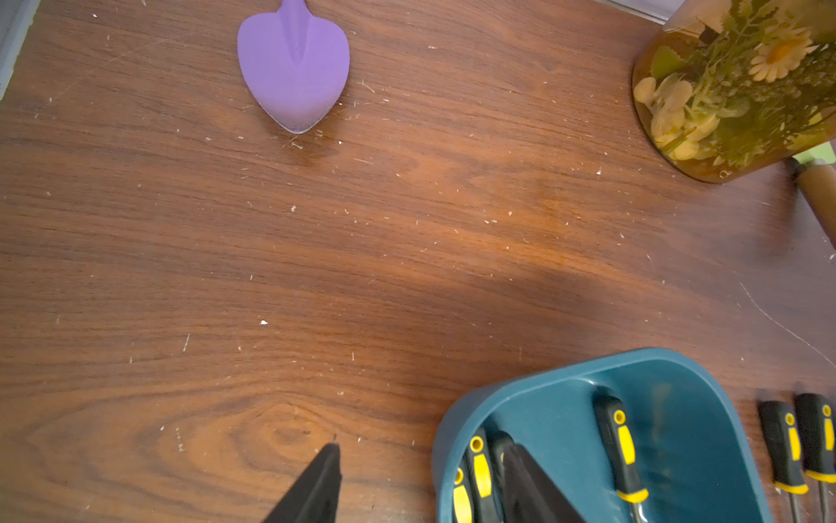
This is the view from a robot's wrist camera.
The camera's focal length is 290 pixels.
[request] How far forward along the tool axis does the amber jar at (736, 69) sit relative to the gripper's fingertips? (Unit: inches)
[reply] Something like 7.3 in.
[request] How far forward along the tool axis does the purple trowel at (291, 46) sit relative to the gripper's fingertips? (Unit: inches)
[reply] Something like 7.5 in.
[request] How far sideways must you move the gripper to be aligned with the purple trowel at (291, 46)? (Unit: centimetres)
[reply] Estimate: 8.8 cm left.
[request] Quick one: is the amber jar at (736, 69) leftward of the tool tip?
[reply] No.
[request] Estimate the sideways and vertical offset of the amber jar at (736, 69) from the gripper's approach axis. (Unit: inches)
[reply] Go 8.7 in right and 4.7 in up.
